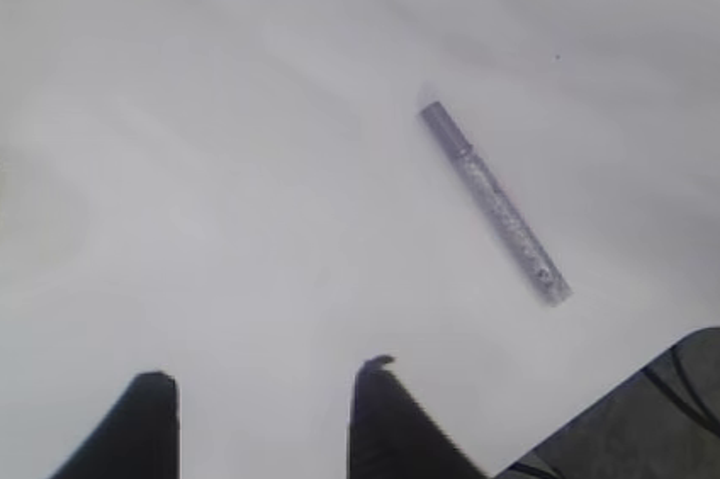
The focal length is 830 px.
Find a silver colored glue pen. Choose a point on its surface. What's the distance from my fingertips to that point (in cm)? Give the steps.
Where the fingertips would meet: at (266, 432), depth ≈ 12.0 cm
Silver colored glue pen: at (496, 204), depth ≈ 45.5 cm
Ahead = object depth - fingertip depth = 45.5 - 12.0 = 33.5 cm
Right of the fingertips ≈ 13.1 cm
Down from the fingertips ≈ -3.6 cm
Straight-line distance = sqrt(ahead^2 + right^2 + down^2) = sqrt(33.5^2 + 13.1^2 + (-3.6)^2) = 36.1 cm
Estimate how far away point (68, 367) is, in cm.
41.7
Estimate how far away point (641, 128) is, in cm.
48.5
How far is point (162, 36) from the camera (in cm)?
44.2
